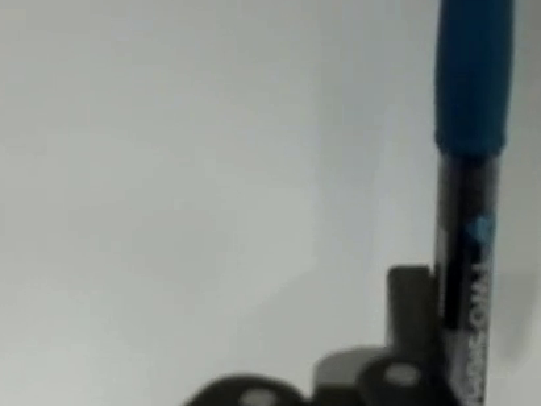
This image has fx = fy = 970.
the spot at pixel (521, 247) depth from viewpoint - 0.191 m
camera range to the spot at pixel (20, 332) - 0.200 m
direct distance the spot at pixel (12, 146)–the spot at pixel (521, 247) - 0.100 m
the spot at pixel (536, 367) depth (from camera) - 0.202 m
